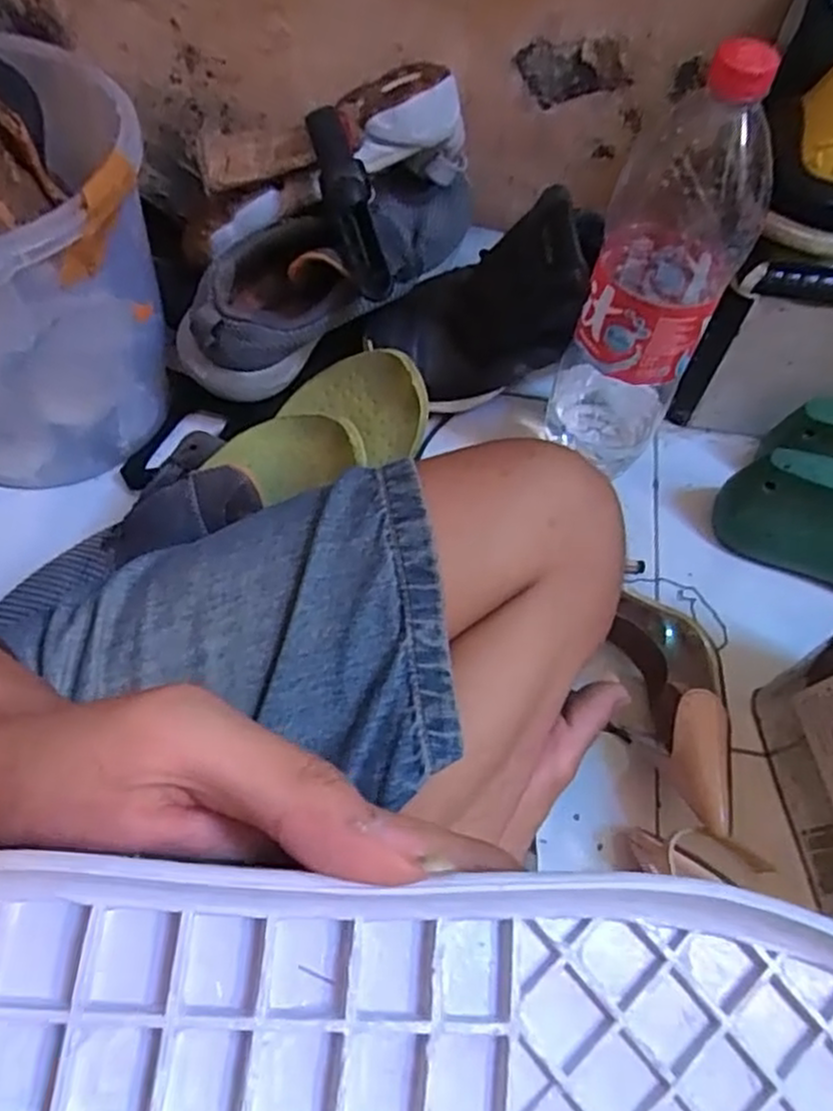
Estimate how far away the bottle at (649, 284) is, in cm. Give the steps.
Opposite edges: (770, 44), (559, 443)
True size ≈ 30.4 cm
Apparent size = √((770 − 559)² + (443 − 44)²) = 451 px
Focal length ≈ 740 px
Depth = focal length × true size ÷ apparent size = 740 × 30.4 ÷ 451 = 49.9 cm
